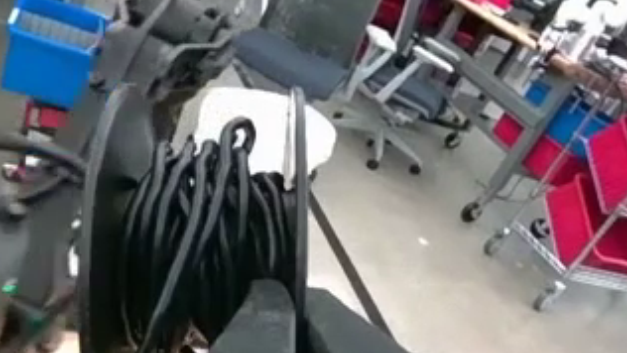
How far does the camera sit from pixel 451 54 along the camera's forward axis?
393.1cm

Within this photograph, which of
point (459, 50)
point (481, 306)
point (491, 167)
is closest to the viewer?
point (481, 306)

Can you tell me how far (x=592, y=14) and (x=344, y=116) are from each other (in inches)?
55.29

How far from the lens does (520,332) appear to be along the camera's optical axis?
2.92m

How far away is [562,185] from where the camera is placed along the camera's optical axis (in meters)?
3.44

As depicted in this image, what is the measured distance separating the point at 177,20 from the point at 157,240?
0.39 metres

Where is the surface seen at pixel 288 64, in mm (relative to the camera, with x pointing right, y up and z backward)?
(-121, 499, -2897)

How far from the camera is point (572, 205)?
328.0cm

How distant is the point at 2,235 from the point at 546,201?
3.47m

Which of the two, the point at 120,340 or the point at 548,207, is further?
the point at 548,207

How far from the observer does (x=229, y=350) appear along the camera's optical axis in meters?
0.08

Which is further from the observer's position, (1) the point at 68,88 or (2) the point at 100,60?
(1) the point at 68,88

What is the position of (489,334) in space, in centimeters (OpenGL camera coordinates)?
(72.6, -66.5, -278.0)

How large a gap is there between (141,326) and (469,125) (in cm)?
483.8

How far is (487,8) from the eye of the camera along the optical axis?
4170 mm

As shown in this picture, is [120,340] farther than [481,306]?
No

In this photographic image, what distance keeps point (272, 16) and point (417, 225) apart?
4.235ft

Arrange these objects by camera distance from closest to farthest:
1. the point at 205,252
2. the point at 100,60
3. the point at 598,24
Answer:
1. the point at 205,252
2. the point at 100,60
3. the point at 598,24

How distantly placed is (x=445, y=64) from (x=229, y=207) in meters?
3.78

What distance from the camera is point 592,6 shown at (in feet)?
11.06

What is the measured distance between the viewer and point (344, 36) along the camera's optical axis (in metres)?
3.09

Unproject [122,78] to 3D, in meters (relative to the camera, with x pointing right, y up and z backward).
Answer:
(-0.127, 0.065, -0.415)

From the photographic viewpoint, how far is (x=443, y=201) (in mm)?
3880
